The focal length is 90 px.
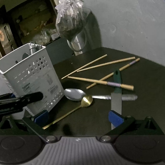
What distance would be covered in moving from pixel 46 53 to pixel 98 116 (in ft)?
0.59

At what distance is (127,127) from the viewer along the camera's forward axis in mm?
65

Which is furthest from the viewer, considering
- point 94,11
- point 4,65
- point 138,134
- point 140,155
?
point 94,11

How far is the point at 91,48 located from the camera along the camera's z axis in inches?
31.17

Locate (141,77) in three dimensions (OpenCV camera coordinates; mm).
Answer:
(162, -15, 224)

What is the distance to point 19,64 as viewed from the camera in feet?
0.51

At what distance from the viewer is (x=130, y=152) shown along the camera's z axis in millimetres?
34

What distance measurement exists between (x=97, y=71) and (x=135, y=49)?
8.22 inches

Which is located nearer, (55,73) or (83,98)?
(83,98)

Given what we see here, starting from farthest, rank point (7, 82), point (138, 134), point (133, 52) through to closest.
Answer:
point (133, 52) > point (7, 82) > point (138, 134)

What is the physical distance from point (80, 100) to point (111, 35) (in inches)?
16.63

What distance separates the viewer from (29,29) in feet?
4.94

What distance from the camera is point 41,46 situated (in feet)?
0.66

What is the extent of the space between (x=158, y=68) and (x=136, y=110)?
0.20 m

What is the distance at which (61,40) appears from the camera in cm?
109.2

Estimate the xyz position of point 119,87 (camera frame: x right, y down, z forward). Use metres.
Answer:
(0.086, 0.010, 0.206)

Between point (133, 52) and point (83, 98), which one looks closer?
point (83, 98)

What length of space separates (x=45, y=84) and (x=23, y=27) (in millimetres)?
2039

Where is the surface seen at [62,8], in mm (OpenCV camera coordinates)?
(-113, -441, 423)

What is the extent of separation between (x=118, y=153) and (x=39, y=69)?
0.675 ft

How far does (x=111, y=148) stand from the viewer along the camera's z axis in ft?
0.13

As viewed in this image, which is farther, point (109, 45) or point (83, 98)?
point (109, 45)

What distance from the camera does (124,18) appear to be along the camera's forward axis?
0.995ft
